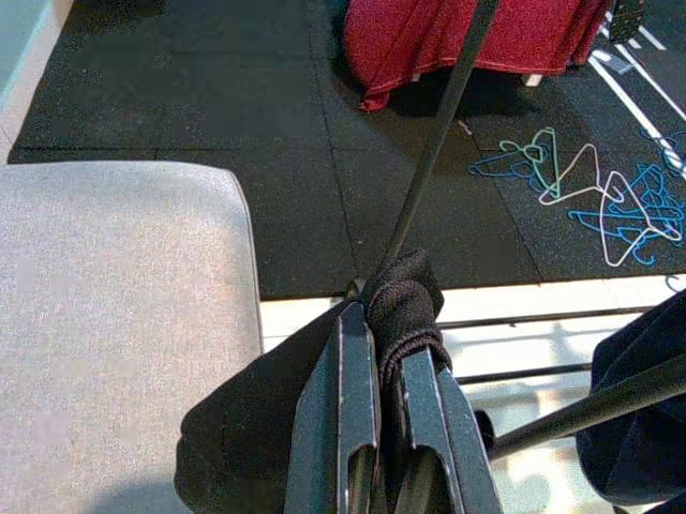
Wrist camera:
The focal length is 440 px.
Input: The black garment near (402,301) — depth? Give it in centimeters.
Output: 9.0 centimeters
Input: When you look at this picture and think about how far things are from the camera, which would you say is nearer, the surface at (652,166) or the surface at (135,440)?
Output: the surface at (135,440)
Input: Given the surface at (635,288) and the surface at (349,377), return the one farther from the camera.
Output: the surface at (635,288)
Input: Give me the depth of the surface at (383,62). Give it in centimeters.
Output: 126.1 centimeters
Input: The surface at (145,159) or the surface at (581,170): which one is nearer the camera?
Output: the surface at (145,159)
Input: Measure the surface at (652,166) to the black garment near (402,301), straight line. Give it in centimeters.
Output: 164.5 centimeters
